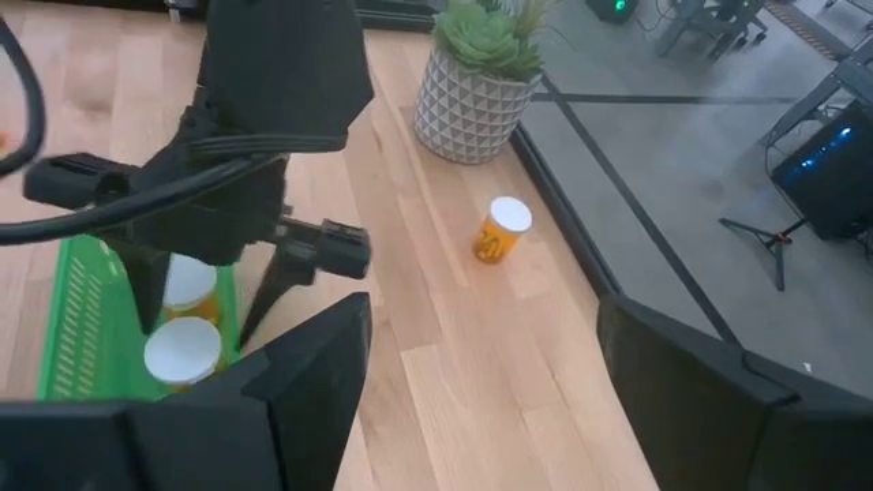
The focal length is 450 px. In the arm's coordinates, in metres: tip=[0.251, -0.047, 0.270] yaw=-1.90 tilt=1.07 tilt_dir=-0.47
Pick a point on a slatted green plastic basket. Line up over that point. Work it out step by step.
Slatted green plastic basket: pixel (96, 340)
Spot straight below the gripper: below the picture
Error right in the picture: about -0.210 m
Error up in the picture: about 0.102 m
Picture right, in the arm's axes = (cos(yaw), sin(yaw)) = (cos(-1.90), sin(-1.90)) = (-0.323, -0.946)
Picture up, in the arm's axes = (-sin(yaw), cos(yaw)) = (0.946, -0.323)
Move = error right * picture right + error up * picture up = -0.210 * (-0.323, -0.946) + 0.102 * (0.946, -0.323) = (0.164, 0.166) m
New position = tip + move = (0.251, -0.047) + (0.164, 0.166) = (0.415, 0.119) m
Length of the move = sqrt(0.164^2 + 0.166^2) = 0.233 m
Lined up already (within 0.02 m)? 0.233 >= 0.02, so no
